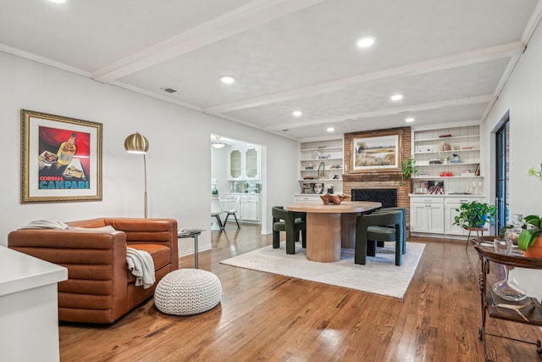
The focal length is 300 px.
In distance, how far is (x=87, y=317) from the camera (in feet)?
7.60

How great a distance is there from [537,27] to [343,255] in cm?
336

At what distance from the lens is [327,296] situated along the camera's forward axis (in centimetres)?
295

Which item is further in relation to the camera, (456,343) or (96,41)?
(96,41)

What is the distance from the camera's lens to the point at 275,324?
7.79 ft

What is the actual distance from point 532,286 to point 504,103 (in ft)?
8.20

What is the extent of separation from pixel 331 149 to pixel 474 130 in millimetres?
3260

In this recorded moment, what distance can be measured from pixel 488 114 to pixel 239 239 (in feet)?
17.1

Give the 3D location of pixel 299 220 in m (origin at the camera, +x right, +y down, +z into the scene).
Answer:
(0.47, 0.65, 4.85)

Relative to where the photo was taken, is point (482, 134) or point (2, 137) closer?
point (2, 137)

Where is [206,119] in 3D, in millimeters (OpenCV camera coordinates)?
(-1149, -1081, 5230)

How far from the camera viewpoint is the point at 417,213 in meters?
6.42

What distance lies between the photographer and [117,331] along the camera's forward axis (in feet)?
7.41

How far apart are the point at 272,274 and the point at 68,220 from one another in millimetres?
2424

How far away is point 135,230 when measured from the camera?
10.5 feet

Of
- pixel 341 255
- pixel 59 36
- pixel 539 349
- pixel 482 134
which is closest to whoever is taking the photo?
pixel 539 349

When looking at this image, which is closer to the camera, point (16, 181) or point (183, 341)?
point (183, 341)

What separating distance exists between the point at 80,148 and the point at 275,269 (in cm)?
277

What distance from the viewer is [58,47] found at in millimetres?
2893

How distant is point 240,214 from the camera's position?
8.86 metres

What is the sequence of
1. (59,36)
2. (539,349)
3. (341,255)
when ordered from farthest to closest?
(341,255) → (59,36) → (539,349)

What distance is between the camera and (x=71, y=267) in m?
2.31

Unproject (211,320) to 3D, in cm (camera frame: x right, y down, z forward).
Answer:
(-49, 115, 244)
